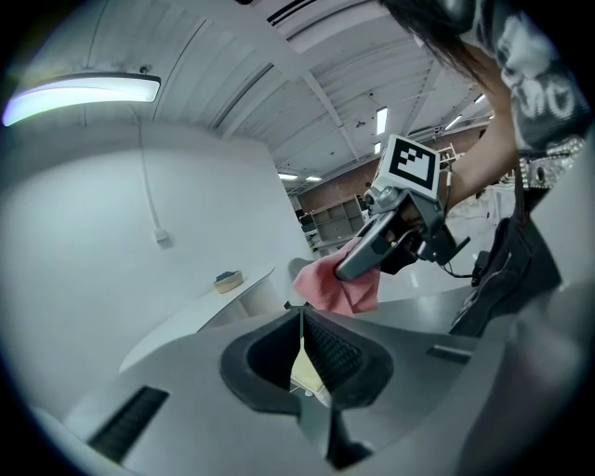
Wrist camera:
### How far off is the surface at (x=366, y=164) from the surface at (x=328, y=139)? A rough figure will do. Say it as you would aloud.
Two hundred thirty-one centimetres

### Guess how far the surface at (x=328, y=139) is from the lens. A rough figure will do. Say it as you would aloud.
Three hundred centimetres

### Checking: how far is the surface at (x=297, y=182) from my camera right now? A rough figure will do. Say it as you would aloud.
Four hundred seventy centimetres

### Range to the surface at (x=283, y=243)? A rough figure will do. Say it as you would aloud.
Two hundred centimetres

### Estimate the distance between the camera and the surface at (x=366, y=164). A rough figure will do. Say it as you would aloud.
Four hundred forty-seven centimetres

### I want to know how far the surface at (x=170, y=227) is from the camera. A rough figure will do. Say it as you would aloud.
Ninety-two centimetres

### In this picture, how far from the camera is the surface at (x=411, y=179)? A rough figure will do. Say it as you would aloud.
Twelve centimetres

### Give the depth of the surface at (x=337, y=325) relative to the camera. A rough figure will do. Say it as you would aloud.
Eight centimetres

